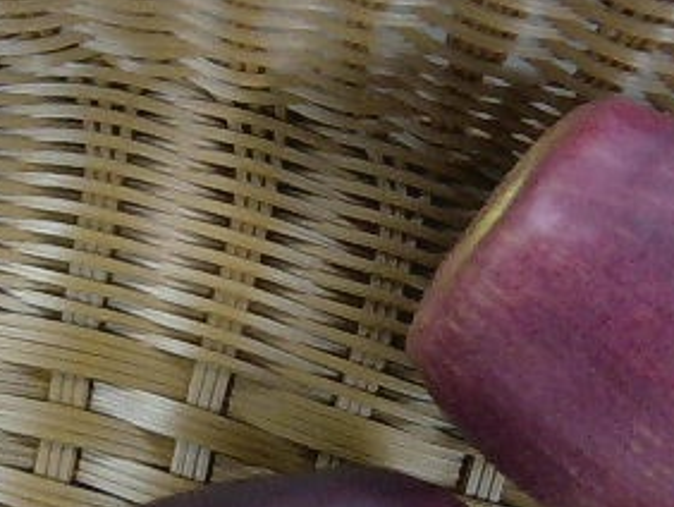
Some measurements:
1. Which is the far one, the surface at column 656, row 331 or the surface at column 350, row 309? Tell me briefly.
Farther: the surface at column 350, row 309
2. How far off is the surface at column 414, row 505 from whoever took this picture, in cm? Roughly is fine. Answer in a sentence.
I'd estimate 21cm.
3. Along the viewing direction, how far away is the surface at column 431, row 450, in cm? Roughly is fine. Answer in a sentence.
I'd say 25cm.
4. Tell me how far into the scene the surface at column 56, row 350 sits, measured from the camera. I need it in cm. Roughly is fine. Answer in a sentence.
It's 24cm away.
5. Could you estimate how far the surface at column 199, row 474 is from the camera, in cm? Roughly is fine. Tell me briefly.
Approximately 24cm.
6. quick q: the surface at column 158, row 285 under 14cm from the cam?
nope
